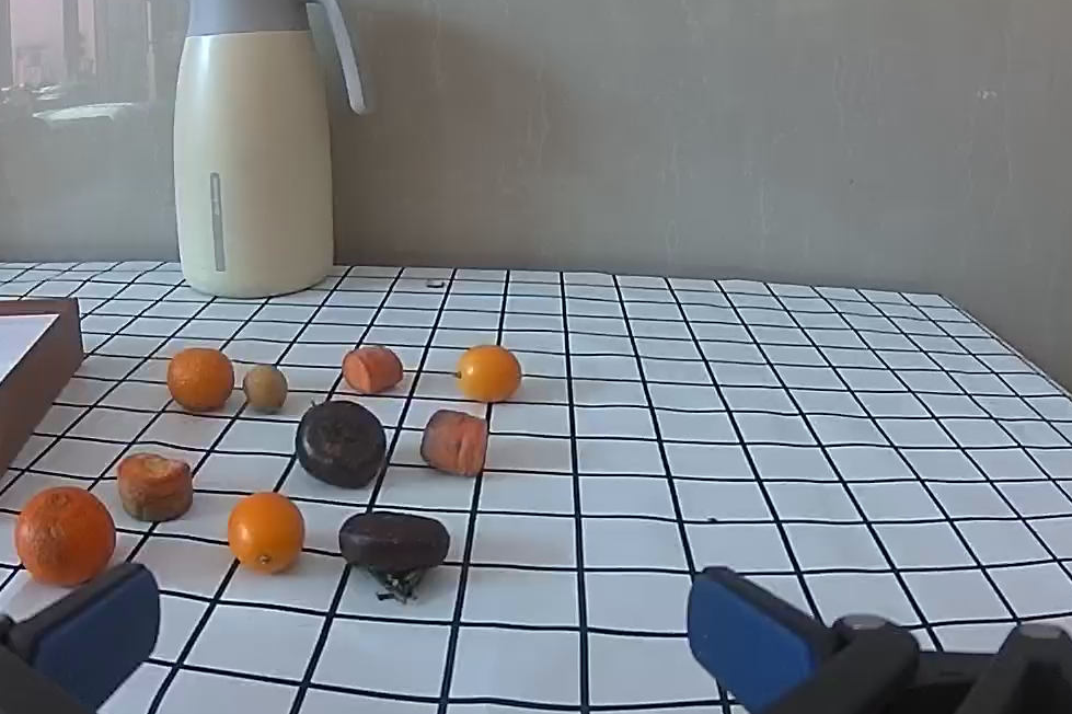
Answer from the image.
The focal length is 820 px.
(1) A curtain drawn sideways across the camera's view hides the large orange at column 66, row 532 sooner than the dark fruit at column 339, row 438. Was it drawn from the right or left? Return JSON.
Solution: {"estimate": "left"}
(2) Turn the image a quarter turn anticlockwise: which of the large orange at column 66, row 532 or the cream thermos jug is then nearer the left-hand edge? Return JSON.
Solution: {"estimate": "the cream thermos jug"}
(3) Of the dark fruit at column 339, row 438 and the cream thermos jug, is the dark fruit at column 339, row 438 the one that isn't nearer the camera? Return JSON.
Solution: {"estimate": "no"}
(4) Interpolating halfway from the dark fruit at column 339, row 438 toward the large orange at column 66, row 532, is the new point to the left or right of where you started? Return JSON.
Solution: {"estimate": "left"}
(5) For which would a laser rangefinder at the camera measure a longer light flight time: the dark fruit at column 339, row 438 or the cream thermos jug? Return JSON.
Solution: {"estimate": "the cream thermos jug"}
